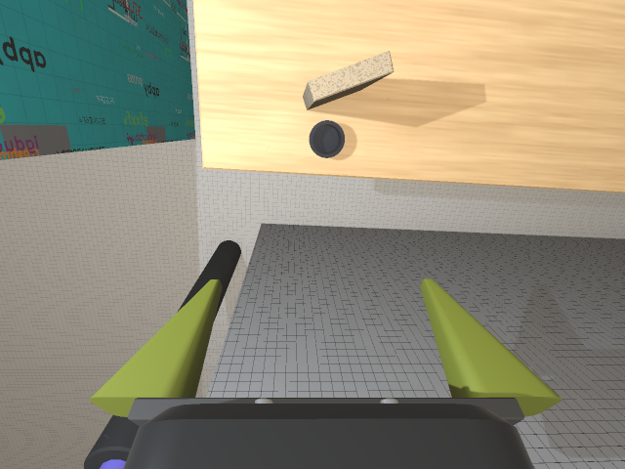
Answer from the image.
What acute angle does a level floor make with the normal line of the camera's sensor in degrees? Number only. 70
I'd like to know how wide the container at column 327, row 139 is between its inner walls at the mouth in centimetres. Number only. 2.7
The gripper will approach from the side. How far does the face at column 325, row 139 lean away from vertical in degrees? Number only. 90
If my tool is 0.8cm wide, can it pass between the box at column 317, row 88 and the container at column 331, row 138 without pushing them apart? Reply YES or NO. YES
